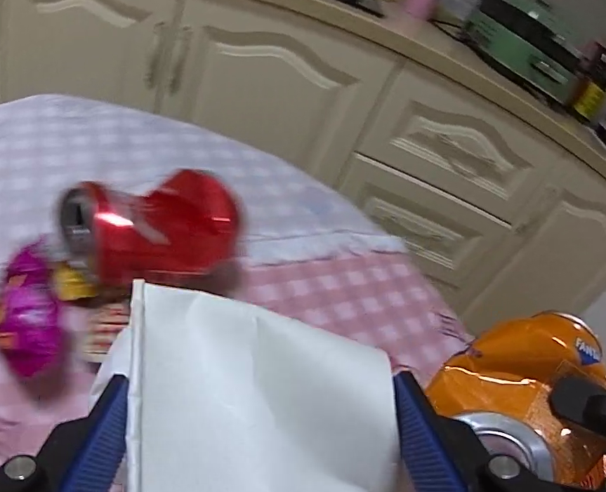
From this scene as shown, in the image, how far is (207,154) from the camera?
13.81 inches

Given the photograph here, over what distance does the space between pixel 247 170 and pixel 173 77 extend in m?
0.533

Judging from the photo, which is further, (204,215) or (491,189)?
(491,189)

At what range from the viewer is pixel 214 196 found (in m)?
0.237

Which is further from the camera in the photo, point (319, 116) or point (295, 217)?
point (319, 116)

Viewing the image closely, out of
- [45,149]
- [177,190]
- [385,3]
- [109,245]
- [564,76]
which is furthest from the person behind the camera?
[385,3]

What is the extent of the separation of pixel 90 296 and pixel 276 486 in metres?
0.162

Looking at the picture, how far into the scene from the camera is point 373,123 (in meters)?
0.801

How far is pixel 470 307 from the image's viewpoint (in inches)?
43.31

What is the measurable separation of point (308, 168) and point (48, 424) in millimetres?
772

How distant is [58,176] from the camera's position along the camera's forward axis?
0.272m

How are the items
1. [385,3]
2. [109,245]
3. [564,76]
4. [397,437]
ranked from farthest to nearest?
1. [385,3]
2. [564,76]
3. [109,245]
4. [397,437]

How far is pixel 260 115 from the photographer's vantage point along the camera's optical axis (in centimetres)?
81.3

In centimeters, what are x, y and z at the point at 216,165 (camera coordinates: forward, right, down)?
(34.4, -6.9, -6.6)

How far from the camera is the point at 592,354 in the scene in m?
0.162

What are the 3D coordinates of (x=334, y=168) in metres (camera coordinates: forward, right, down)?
(0.876, 0.066, -0.158)

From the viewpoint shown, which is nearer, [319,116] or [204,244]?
[204,244]

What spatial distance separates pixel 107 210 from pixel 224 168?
0.167 meters

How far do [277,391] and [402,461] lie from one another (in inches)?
1.61

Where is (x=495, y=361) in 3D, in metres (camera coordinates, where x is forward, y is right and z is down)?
(0.180, 0.089, 0.051)

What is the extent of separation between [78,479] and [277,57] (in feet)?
2.525

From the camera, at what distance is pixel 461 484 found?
7.1cm

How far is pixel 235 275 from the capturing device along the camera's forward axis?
0.271 m
